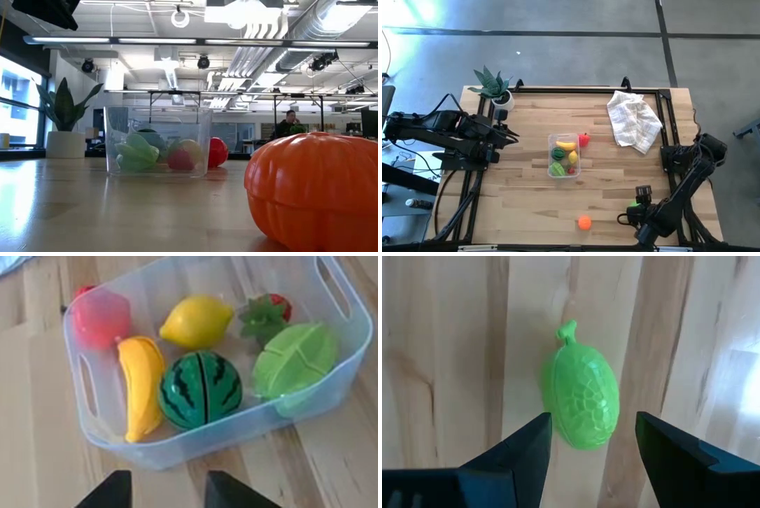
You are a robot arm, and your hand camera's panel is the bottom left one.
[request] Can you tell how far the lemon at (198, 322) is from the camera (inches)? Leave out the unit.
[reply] 14.1
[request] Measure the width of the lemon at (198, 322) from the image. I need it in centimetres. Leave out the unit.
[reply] 4.7
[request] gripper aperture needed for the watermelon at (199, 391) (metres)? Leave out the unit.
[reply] 0.059
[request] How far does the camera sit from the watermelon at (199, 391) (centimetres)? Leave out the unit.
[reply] 32.6
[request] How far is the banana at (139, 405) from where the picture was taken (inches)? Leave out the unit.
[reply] 13.8
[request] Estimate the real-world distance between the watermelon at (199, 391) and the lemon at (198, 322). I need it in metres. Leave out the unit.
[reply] 0.064
